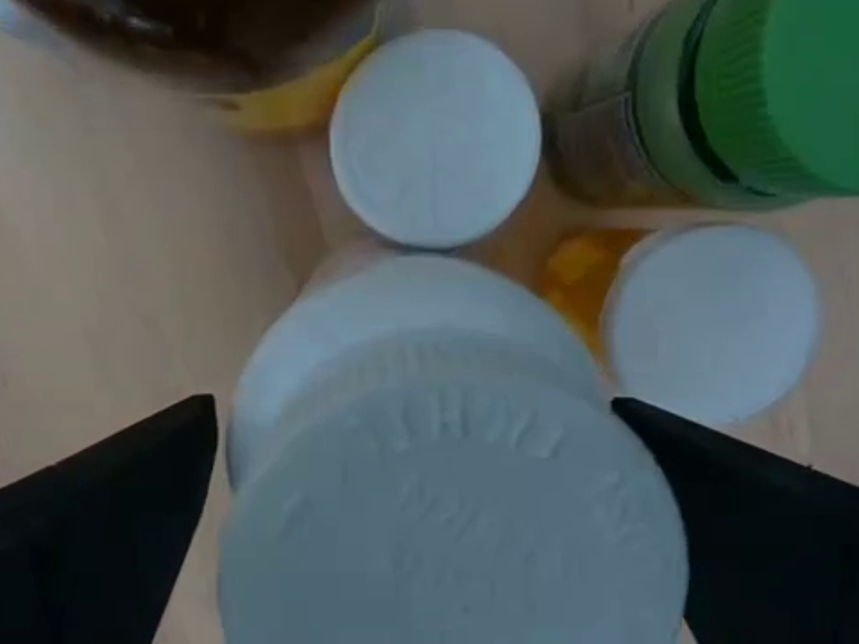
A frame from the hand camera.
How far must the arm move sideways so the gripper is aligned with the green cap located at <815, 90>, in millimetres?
right by 60
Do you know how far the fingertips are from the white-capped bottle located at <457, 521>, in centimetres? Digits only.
5
